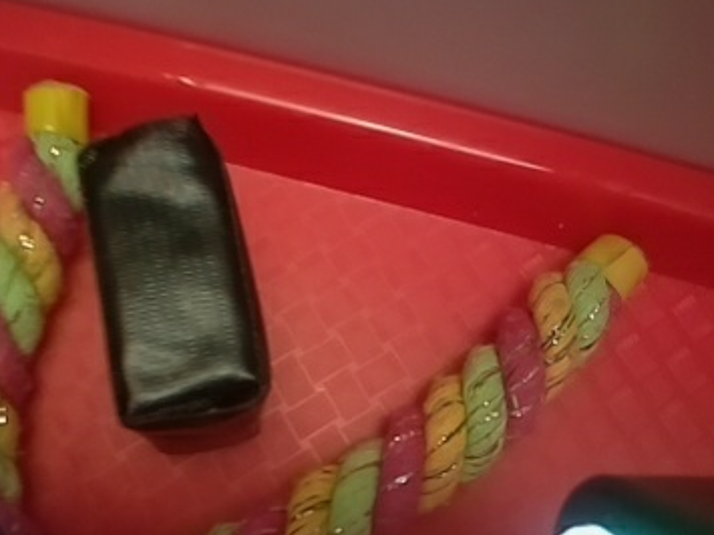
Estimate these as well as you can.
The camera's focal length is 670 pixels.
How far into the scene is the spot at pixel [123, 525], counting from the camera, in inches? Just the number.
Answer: 5.5
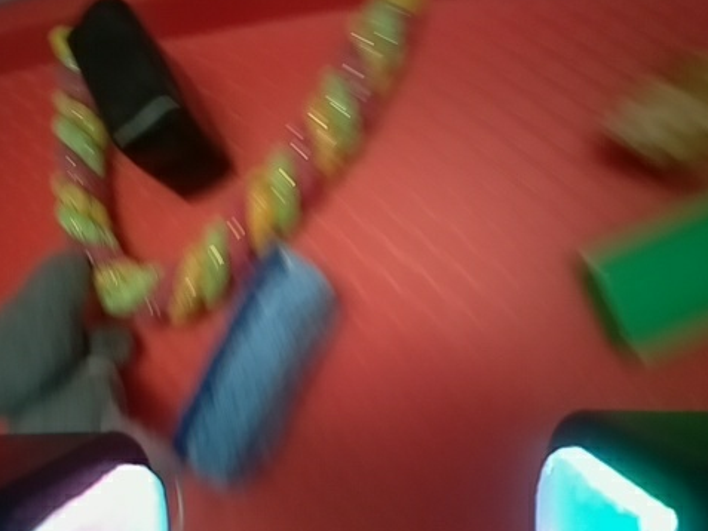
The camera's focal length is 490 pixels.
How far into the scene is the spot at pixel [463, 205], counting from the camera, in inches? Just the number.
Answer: 7.0
